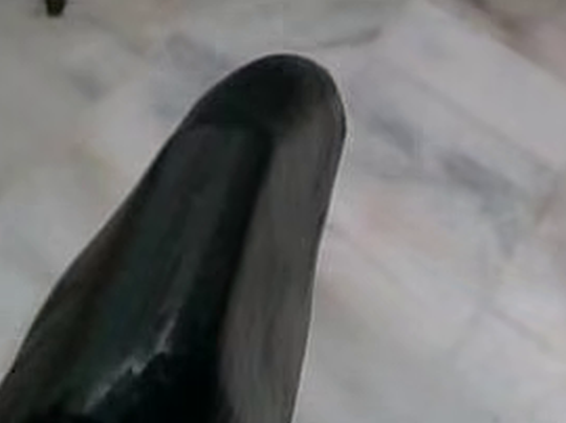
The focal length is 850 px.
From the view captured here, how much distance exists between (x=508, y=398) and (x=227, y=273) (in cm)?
80.6

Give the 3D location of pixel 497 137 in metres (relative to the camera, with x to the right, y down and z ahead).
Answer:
(0.253, -0.086, 0.974)

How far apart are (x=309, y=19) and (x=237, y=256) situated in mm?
1092

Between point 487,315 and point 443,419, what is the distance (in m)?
0.114

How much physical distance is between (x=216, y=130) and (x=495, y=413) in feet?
2.603

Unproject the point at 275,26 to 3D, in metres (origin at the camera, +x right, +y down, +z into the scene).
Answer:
(-0.010, -0.247, 1.127)

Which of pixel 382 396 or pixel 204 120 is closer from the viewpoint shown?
pixel 204 120

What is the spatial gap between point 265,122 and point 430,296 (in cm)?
82.7

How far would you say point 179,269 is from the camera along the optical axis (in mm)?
64

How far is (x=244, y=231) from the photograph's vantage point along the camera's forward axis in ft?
0.220

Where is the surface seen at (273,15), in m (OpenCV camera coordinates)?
(-0.013, -0.264, 1.138)

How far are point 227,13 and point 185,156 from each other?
1114 millimetres

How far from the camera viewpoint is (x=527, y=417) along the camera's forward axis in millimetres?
807

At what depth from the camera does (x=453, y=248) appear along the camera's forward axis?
2.980ft

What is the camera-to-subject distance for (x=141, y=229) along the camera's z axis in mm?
67

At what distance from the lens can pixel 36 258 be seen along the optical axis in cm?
98.6

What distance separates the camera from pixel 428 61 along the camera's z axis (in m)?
1.052

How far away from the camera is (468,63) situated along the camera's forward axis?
3.409 feet

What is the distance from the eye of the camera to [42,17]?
47.41 inches
